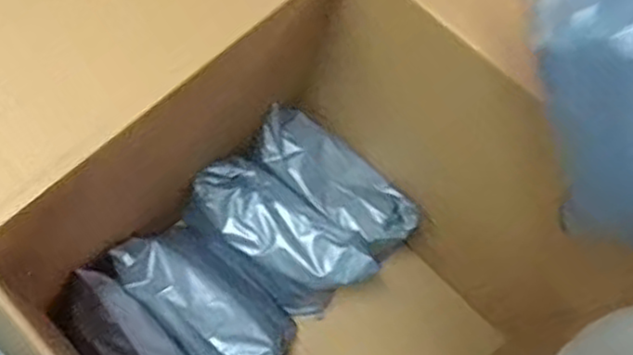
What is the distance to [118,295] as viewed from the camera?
0.674 m

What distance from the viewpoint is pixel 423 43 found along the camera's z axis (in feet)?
1.929

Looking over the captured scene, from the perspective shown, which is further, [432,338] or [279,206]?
[432,338]

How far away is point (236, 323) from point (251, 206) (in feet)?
0.386

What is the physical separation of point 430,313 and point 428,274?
0.043 metres

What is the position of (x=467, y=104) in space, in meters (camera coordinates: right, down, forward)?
(0.120, -0.060, 0.614)

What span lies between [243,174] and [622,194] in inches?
15.59

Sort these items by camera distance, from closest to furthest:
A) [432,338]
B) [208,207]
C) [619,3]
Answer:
[619,3], [208,207], [432,338]

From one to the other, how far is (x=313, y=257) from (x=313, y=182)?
8.0cm

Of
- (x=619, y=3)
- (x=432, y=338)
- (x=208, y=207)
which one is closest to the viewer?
(x=619, y=3)

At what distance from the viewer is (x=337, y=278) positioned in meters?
0.726

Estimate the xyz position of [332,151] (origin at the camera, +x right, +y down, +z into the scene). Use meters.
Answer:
(0.015, -0.028, 0.774)

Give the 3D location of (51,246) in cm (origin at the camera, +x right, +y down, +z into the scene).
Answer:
(-24.3, 6.4, 62.9)

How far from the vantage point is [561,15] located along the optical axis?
364 mm

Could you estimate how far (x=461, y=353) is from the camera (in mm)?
840

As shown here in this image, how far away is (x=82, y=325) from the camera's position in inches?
26.14

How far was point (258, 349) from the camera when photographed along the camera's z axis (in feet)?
2.236

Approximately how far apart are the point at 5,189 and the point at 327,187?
0.375 m

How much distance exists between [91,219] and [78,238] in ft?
0.074

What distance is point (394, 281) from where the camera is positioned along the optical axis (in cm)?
84.7

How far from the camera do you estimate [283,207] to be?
0.735 m

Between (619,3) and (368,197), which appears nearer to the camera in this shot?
(619,3)
